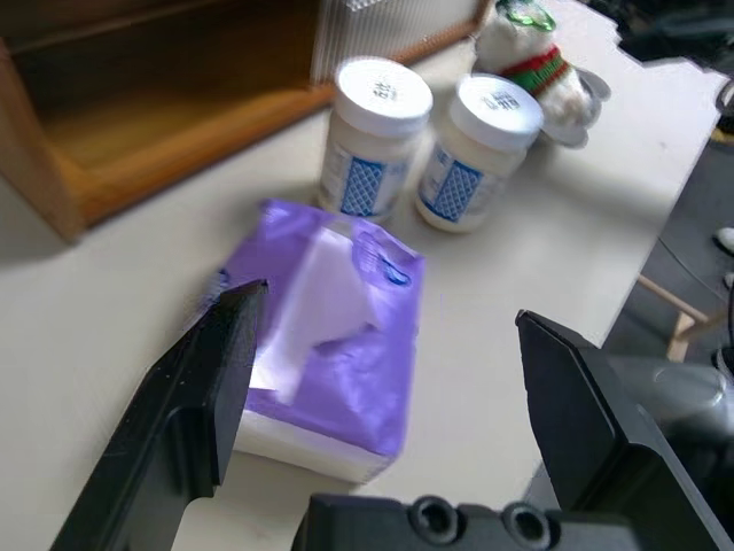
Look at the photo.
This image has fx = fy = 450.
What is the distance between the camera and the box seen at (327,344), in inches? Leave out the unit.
6.9
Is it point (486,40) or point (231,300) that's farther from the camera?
point (486,40)
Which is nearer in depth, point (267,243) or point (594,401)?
point (594,401)
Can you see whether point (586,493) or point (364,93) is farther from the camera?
point (364,93)
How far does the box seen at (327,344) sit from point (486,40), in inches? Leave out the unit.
12.3
